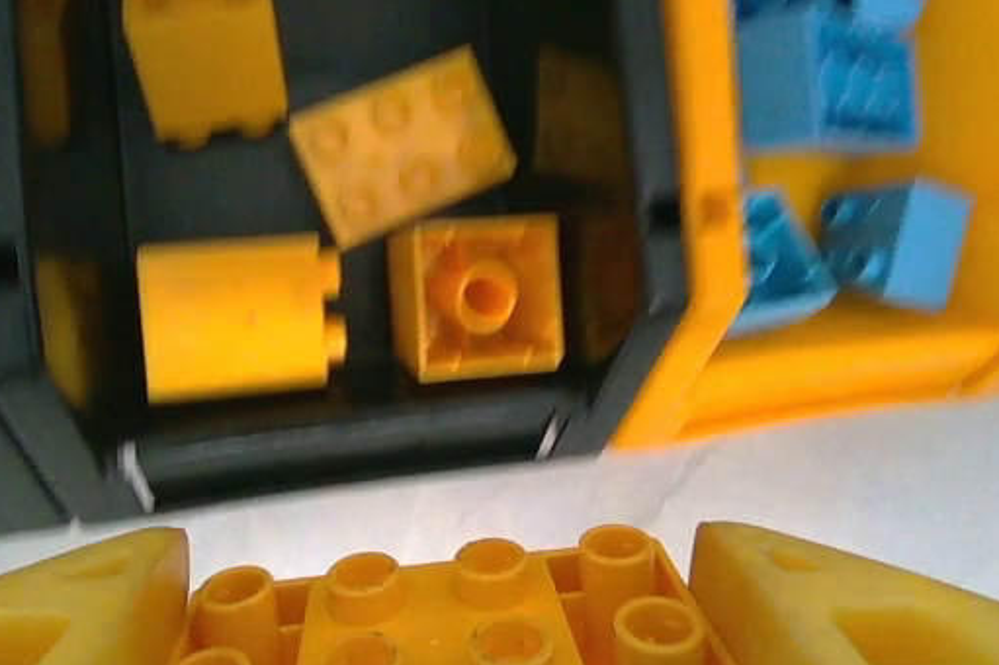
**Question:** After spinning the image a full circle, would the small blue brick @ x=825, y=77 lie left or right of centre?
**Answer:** right

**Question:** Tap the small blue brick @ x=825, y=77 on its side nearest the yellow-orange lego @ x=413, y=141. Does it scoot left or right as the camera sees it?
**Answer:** right

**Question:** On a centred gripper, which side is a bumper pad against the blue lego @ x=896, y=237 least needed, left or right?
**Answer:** left

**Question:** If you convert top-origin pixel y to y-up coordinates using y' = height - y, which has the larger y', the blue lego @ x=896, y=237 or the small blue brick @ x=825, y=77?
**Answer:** the small blue brick

